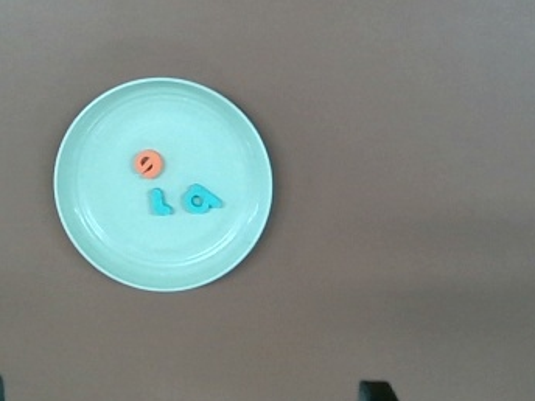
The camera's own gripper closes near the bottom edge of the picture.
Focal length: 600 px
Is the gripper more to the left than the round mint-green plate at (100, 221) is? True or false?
false
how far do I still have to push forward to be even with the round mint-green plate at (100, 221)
0.406 m
